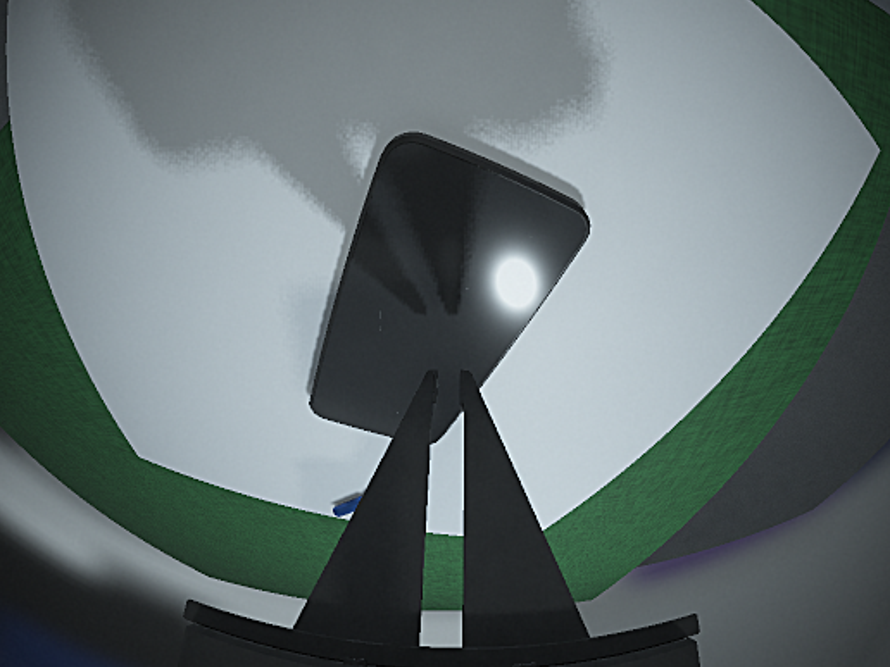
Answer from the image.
* **the phone fingertip range:** 3.3cm
* **pixel column 335, row 466 separation from fingertips:** 15.4cm
* **remaining stroke from the gripper tips to pixel column 595, row 307:** 2.8cm
* **pixel column 283, row 536 distance from viewpoint:** 38.8cm
